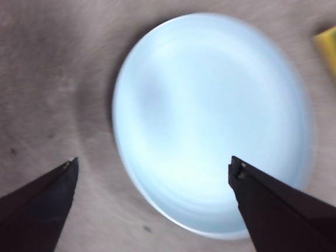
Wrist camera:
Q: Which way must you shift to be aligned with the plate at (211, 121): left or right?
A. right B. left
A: A.
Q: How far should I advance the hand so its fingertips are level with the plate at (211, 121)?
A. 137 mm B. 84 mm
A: A.
